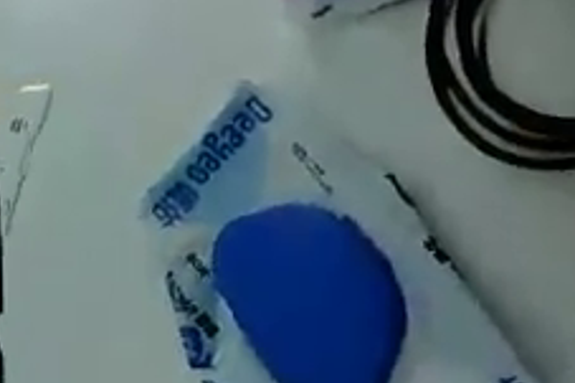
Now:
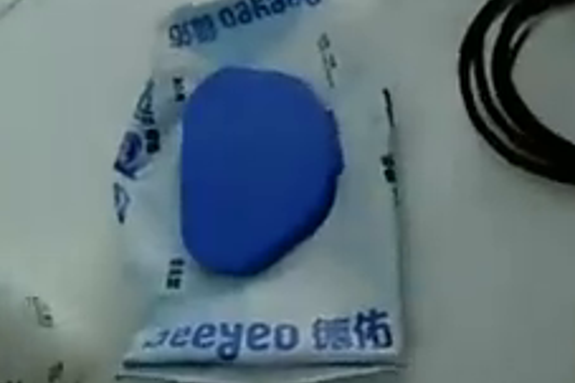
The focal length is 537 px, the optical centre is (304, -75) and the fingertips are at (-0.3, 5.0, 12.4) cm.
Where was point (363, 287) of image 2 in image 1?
[479, 363]
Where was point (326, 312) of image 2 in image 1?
out of view
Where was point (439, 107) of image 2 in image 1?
[441, 154]
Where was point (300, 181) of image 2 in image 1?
[363, 297]
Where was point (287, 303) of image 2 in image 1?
out of view
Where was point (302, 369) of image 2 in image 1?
out of view
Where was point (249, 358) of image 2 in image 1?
out of view
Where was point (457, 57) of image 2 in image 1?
[432, 92]
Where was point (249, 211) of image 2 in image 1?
[339, 348]
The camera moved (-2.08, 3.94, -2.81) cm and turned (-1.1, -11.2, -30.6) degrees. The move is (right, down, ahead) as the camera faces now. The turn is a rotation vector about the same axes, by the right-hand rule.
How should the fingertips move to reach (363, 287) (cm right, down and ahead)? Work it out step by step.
Same point in image 1: (479, 363)
Lens distortion: too large to triangulate
Estimated depth: about 15.9 cm
Right of the camera: about 2.1 cm
Down from the camera: about 12.9 cm
Offset = (right, down, depth) - fingertips = (2.1, 12.9, 15.9) - (-0.3, 5.0, 12.4) = (2.4, 7.9, 3.5) cm
If I closed now, would that point be between the fingertips? no
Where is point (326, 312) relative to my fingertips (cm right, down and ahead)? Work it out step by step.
Same point in image 1: out of view, so can't triangulate
Estimated depth: about 15.6 cm
Right of the camera: about 0.8 cm
Down from the camera: about 13.9 cm
Offset = (right, down, depth) - fingertips = (0.8, 13.9, 15.6) - (-0.3, 5.0, 12.4) = (1.1, 8.9, 3.2) cm
If I closed now, would that point be between the fingertips? no
